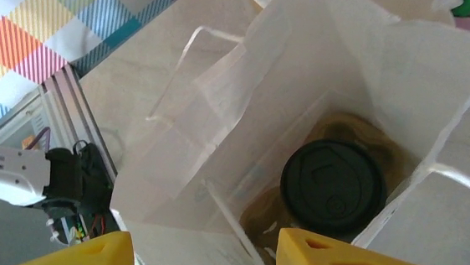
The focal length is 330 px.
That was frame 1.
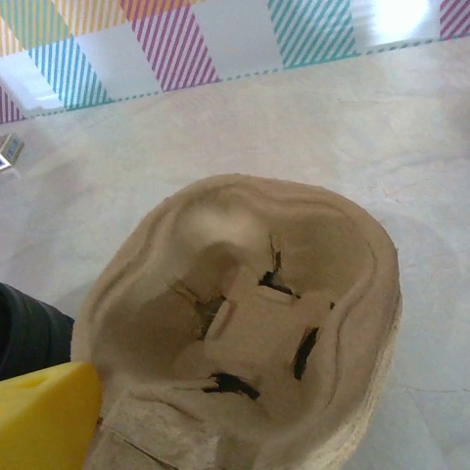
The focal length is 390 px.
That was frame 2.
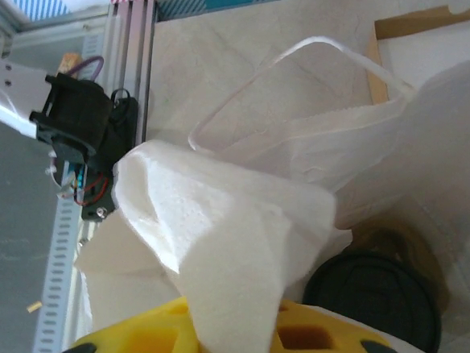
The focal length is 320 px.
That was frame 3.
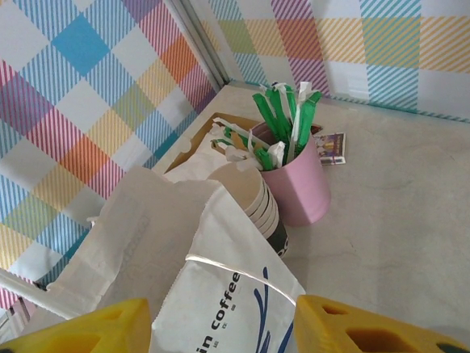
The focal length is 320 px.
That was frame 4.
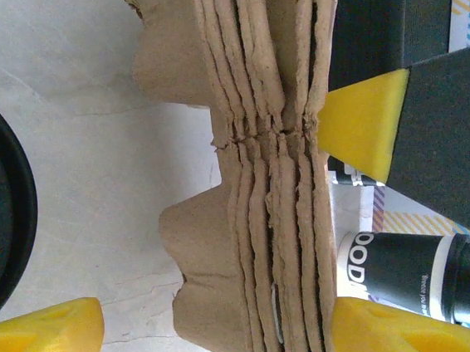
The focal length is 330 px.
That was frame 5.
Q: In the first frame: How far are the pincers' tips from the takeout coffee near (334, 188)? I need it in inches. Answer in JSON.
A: {"result_in": 8.7}
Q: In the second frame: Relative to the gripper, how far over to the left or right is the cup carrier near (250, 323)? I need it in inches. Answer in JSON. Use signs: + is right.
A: {"right_in": -0.7}
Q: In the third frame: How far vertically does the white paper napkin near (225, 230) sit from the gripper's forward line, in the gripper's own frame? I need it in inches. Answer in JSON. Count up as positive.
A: {"up_in": 1.4}
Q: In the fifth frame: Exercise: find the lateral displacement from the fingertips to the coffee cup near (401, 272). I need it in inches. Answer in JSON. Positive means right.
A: {"right_in": 7.1}
